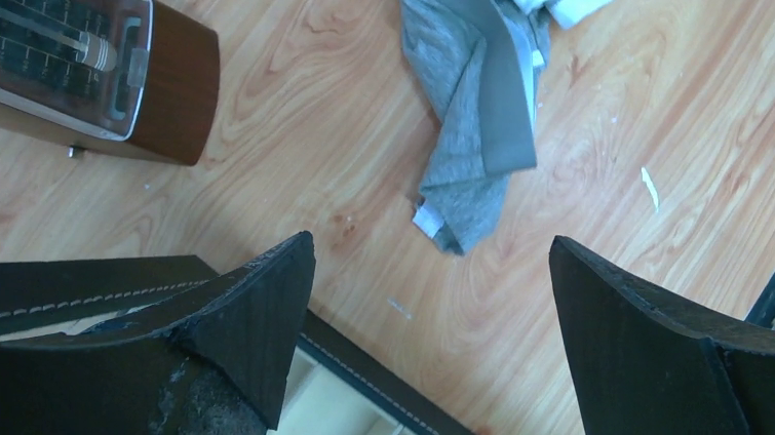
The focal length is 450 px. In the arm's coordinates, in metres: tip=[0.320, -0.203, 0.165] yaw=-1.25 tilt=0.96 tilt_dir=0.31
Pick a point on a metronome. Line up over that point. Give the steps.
Metronome: at (97, 56)
Spot straight below the gripper: (426, 233)
Gap right in the picture ≈ -0.159 m
Gap up in the picture ≈ 0.082 m
Picture right, in the arm's axes = (cos(yaw), sin(yaw)) = (cos(-1.25), sin(-1.25)) = (0.315, -0.949)
Picture up, in the arm's axes = (-sin(yaw), cos(yaw)) = (0.949, 0.315)
Move = gap right × picture right + gap up × picture up = -0.159 × (0.315, -0.949) + 0.082 × (0.949, 0.315) = (0.028, 0.177) m
Goal = tip + move = (0.320, -0.203) + (0.028, 0.177) = (0.348, -0.026) m
Distance to move = √(0.028² + 0.177²) = 0.179 m
Lined up already (within 0.02 m)? 0.179 ≥ 0.02, so no
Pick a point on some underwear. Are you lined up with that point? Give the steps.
Underwear: at (479, 96)
Spot straight below the gripper: (426, 233)
Gap right in the picture ≈ 0.032 m
Gap up in the picture ≈ 0.085 m
Picture right, in the arm's axes = (cos(yaw), sin(yaw)) = (cos(-1.25), sin(-1.25)) = (0.315, -0.949)
Picture up, in the arm's axes = (-sin(yaw), cos(yaw)) = (0.949, 0.315)
Move = gap right × picture right + gap up × picture up = 0.032 × (0.315, -0.949) + 0.085 × (0.949, 0.315) = (0.091, -0.004) m
Goal = tip + move = (0.320, -0.203) + (0.091, -0.004) = (0.411, -0.207) m
Distance to move = √(0.091² + (-0.004)²) = 0.091 m
Lined up (within 0.02 m)? 0.091 ≥ 0.02, so no
